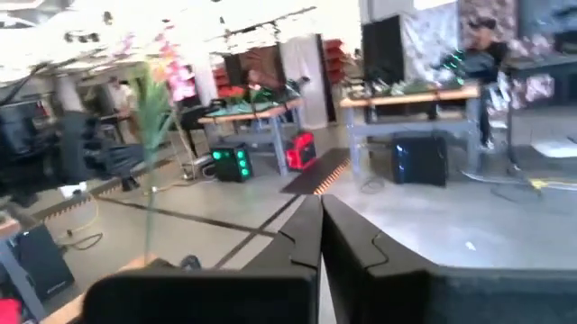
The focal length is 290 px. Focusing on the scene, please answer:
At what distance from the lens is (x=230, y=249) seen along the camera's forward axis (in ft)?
8.142

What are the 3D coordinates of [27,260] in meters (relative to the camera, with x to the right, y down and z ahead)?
(-1.962, 0.748, 2.176)

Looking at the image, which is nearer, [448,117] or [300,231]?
[300,231]

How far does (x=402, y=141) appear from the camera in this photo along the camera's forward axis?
2728mm

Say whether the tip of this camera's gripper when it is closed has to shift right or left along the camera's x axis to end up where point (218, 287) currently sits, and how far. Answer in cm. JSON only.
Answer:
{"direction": "left", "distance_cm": 1.9}

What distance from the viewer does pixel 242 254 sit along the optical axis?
7.882 ft

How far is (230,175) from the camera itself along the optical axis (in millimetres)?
3947

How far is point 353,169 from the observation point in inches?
136.87

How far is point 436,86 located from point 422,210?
3.709 feet

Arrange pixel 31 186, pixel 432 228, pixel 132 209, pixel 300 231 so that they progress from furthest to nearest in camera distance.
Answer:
pixel 132 209, pixel 432 228, pixel 31 186, pixel 300 231

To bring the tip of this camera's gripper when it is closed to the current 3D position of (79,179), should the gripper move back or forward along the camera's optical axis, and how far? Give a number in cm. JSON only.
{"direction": "forward", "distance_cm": 29.7}

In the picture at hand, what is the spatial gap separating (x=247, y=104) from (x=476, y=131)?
2.665 m

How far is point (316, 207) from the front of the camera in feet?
0.298

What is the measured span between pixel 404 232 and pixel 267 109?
216.0cm

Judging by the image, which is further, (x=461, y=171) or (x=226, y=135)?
(x=226, y=135)

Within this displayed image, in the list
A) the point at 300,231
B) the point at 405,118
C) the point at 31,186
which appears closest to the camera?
the point at 300,231

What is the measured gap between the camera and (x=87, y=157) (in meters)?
0.414

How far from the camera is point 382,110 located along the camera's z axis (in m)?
2.882

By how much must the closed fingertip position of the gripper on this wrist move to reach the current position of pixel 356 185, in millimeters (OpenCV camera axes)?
(714, 237, 2963)

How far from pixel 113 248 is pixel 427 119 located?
326.2cm

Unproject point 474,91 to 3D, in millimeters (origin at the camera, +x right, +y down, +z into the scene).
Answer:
(1500, -565, 2318)

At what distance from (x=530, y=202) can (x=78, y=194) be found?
5654 mm

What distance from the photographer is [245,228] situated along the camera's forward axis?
2754 millimetres

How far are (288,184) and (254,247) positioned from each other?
1.137m

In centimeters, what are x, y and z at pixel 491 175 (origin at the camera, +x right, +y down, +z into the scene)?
(189.6, 13.4, 268.3)

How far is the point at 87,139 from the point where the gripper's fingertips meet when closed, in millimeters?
433

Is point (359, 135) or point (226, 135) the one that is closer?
point (359, 135)
